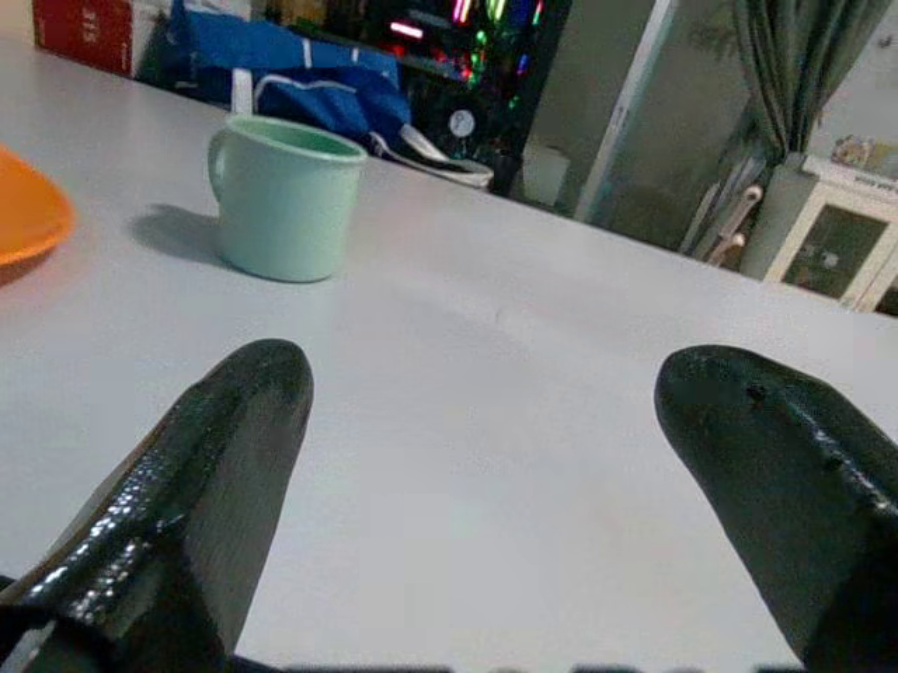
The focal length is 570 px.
Determine the vector, in centimeters, from the camera's origin to the mug, with components along x right, y down, z forward.

(-9.1, -8.4, 30.7)

